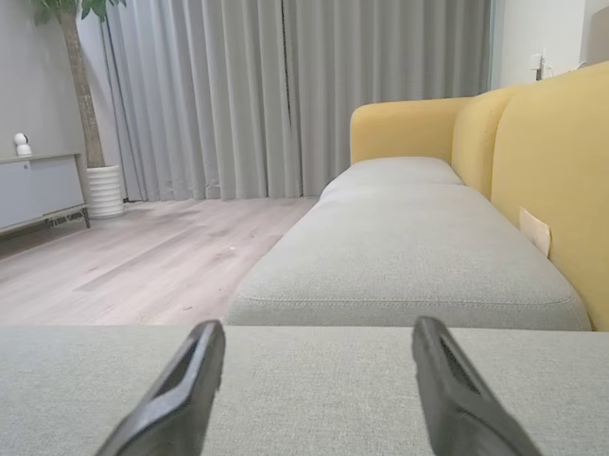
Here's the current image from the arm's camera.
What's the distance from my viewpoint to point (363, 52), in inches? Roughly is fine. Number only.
151

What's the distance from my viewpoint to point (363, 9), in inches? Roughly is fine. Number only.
148

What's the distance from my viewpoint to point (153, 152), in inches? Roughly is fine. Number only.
170

